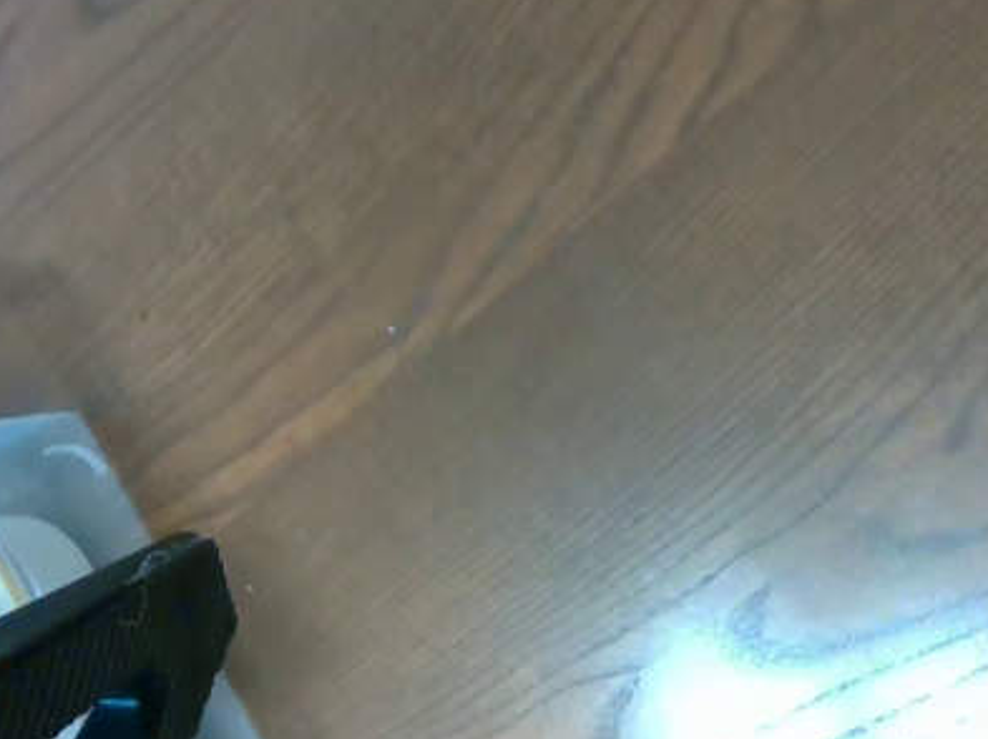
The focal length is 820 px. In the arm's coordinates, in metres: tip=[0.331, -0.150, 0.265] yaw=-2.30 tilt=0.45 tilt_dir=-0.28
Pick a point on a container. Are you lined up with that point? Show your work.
Container: at (13, 481)
Going straight down, the gripper lands at: (734, 375)
Error right in the picture ≈ -0.340 m
Error up in the picture ≈ -0.057 m
Picture right, in the arm's axes = (cos(yaw), sin(yaw)) = (cos(-2.30), sin(-2.30)) = (-0.666, -0.746)
Picture up, in the arm's axes = (-sin(yaw), cos(yaw)) = (0.746, -0.666)
Move = error right × picture right + error up × picture up = -0.340 × (-0.666, -0.746) + (-0.057) × (0.746, -0.666) = (0.184, 0.292) m
New position = tip + move = (0.331, -0.150) + (0.184, 0.292) = (0.515, 0.142) m
Length of the move = √(0.184² + 0.292²) = 0.345 m
Lined up (within 0.02 m)? 0.345 ≥ 0.02, so no
